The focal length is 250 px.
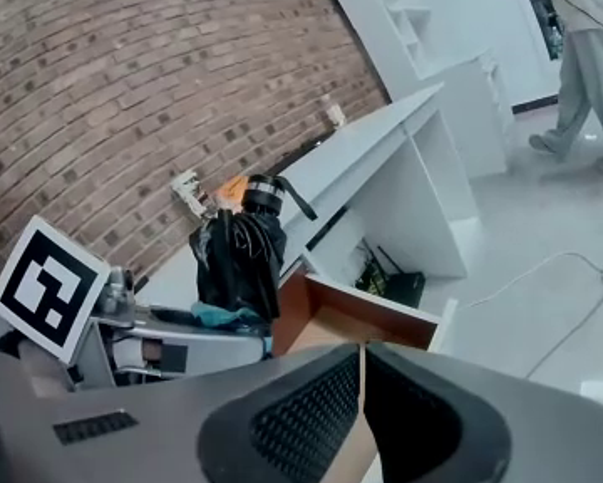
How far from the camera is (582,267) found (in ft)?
1.77

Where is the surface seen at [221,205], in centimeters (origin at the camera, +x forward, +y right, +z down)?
(86.1, -27.0, -11.8)

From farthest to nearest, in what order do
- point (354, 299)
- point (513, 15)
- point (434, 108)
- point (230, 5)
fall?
point (513, 15) > point (230, 5) > point (434, 108) > point (354, 299)

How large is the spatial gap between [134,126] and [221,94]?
349 mm

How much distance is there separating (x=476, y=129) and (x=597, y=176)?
2.393 feet

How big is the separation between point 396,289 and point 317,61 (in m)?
1.24

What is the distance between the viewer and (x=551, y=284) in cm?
60.0

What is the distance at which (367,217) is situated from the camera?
3.400 ft

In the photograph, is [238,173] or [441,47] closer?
[238,173]

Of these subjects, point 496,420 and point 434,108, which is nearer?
point 496,420

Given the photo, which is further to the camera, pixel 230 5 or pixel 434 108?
pixel 230 5

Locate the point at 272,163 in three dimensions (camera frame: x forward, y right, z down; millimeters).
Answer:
(1043, -129, -321)

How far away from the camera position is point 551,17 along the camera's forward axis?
958 millimetres

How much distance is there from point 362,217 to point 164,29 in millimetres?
1109

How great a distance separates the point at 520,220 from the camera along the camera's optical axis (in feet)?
2.89

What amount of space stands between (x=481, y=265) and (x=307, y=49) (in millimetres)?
1369

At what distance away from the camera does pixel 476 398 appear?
0.180 feet

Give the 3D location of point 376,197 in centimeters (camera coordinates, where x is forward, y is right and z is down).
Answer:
(93.0, 28.3, -17.0)

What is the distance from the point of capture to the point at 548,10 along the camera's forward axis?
0.94 m

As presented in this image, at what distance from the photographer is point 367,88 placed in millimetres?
1382

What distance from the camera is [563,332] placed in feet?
1.58

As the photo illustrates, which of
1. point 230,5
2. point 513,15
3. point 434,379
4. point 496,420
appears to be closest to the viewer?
point 496,420

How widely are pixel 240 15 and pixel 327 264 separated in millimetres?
1180
